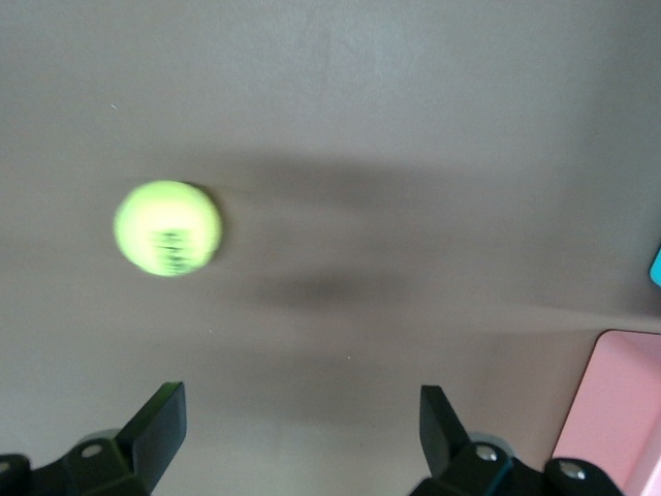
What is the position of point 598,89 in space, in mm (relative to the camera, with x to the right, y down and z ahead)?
(191, -115, 285)

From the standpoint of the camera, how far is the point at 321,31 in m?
0.27

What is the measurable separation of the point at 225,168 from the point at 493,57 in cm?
20.9

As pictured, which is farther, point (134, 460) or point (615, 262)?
point (615, 262)

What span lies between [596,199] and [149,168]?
350 millimetres

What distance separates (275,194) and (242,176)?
0.03 metres

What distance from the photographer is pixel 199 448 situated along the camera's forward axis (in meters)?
0.40

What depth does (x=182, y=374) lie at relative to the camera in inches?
14.52

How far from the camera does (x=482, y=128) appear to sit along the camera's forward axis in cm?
29.5

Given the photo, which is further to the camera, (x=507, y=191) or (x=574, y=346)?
(x=574, y=346)

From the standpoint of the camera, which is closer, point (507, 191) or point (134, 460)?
point (134, 460)

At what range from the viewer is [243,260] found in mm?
331

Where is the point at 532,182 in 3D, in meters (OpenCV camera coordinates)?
(0.155, -0.052, 0.308)

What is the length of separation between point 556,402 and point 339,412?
20.8cm

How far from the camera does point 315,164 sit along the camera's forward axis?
30.4 cm

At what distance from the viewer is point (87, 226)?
0.32 meters

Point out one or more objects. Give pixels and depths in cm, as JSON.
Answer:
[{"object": "ball", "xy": [167, 228], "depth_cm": 28.1}]

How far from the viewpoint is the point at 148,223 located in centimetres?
27.9
